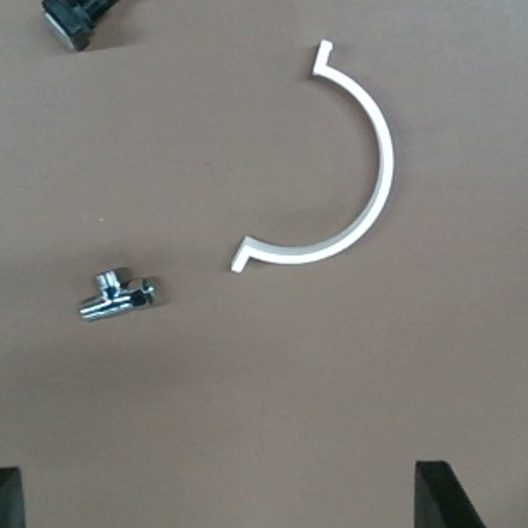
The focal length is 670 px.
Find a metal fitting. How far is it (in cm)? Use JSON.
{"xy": [115, 299], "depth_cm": 54.4}
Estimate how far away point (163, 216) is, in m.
0.547
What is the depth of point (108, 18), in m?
0.520
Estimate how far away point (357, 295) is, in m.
0.557
